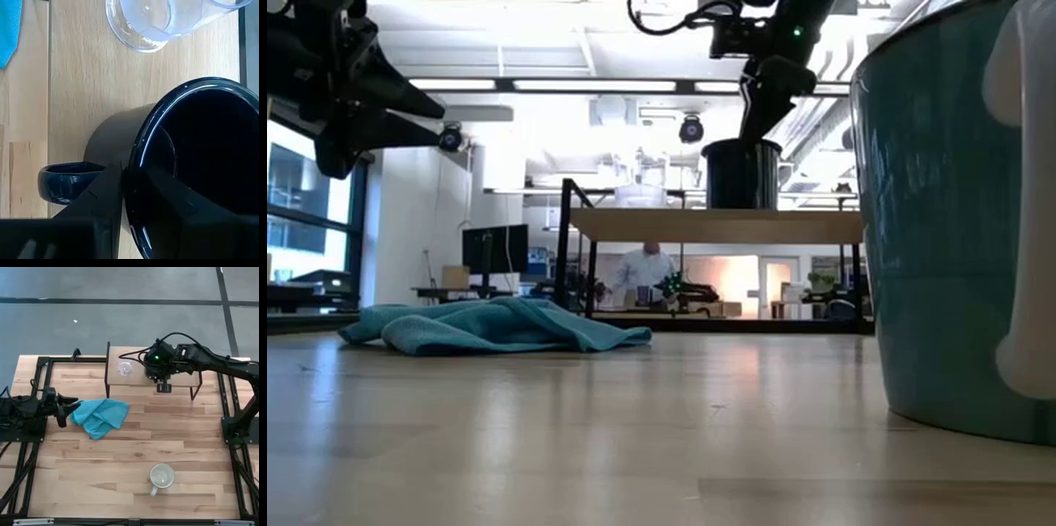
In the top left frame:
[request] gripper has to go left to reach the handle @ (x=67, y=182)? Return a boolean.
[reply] True
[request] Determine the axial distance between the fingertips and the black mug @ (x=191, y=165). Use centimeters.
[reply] Around 5.3 centimeters.
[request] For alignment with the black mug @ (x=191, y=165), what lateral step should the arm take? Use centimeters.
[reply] Right: 4.8 centimeters.
